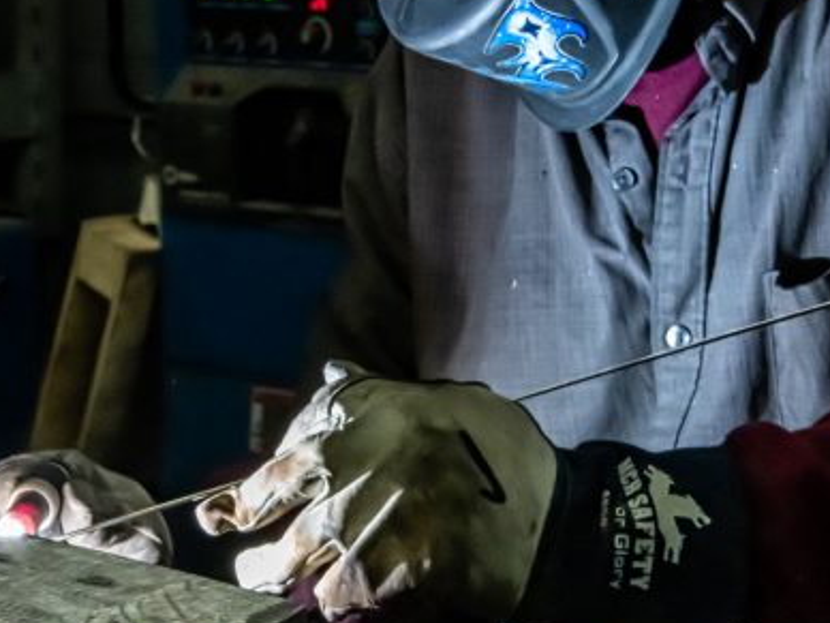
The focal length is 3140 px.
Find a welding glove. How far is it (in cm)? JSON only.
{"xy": [497, 523], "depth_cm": 168.3}
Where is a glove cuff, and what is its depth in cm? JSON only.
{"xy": [642, 555], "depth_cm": 169.8}
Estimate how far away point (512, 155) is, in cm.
211.1
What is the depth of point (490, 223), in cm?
211.7
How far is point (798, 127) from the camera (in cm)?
195.1
